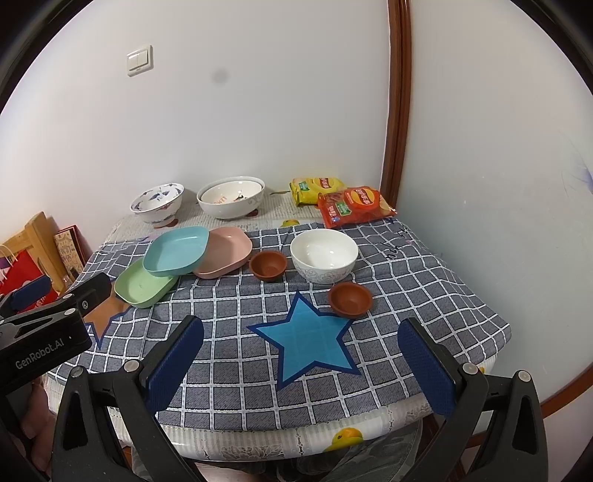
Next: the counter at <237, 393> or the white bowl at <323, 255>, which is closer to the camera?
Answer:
counter
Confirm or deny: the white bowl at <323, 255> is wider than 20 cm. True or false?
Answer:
False.
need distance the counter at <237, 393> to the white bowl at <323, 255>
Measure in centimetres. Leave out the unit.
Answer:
29.9
